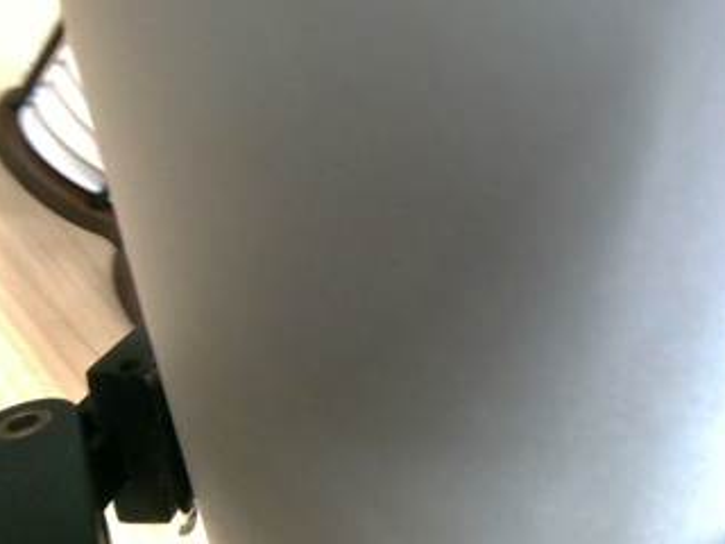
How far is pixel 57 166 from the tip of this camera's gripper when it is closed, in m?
0.240

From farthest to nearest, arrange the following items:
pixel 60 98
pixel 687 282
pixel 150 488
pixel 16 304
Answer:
pixel 60 98 > pixel 16 304 > pixel 150 488 > pixel 687 282

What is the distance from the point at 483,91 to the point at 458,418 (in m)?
0.033

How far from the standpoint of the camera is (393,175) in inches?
1.65

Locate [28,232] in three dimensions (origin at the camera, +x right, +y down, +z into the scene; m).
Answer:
(-0.159, -0.019, 0.246)

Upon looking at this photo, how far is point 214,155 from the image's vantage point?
4.6cm

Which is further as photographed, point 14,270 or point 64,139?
point 64,139

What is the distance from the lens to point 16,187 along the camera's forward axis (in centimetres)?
25.9

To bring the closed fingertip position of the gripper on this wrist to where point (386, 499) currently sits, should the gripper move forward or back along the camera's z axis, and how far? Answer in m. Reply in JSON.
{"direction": "back", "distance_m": 0.053}

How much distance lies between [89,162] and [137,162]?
0.815ft

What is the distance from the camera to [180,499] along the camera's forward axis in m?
0.077

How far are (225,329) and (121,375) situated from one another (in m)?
0.025

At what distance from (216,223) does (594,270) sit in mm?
36

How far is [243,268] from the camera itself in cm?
5.0

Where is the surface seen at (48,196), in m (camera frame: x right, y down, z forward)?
(-0.159, -0.039, 0.262)

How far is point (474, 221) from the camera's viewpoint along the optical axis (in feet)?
0.139

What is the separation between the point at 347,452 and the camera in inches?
2.22

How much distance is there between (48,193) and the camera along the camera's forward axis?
26.2cm

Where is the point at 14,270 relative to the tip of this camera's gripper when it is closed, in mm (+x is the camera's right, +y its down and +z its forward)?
(-170, -7, 116)

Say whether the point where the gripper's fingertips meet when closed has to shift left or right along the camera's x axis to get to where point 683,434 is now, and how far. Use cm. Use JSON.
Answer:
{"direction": "right", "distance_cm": 1.9}

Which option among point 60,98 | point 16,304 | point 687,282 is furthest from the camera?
point 60,98

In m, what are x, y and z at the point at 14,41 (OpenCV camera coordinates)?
(-0.225, -0.149, 0.335)

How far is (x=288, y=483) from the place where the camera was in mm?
61

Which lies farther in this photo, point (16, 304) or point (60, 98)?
point (60, 98)

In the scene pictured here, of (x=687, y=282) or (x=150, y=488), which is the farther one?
(x=150, y=488)

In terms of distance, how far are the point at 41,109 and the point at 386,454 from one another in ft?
0.936
